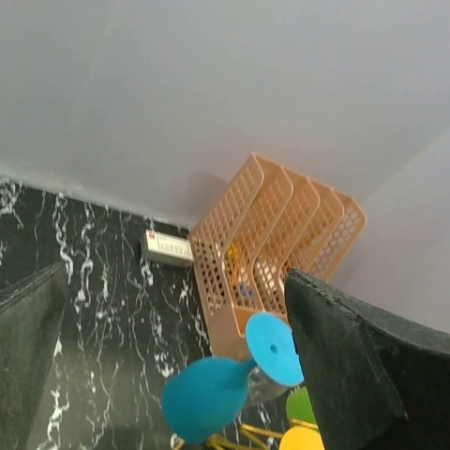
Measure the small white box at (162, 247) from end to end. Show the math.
Physical span: about 12.0 cm
Edge pixels: (140, 242), (192, 256)
Span in pixels = sqrt((192 - 140)^2 + (256 - 242)^2) = 54 px
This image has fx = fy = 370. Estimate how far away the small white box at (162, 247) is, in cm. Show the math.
Distance = focal length * physical span / span in pixels = 370 * 12.0 / 54 = 82.2 cm
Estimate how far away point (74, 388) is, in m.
0.536
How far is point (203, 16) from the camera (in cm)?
62.9
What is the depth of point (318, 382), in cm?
11.3
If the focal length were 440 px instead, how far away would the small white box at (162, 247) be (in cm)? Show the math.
Distance = focal length * physical span / span in pixels = 440 * 12.0 / 54 = 97.8 cm
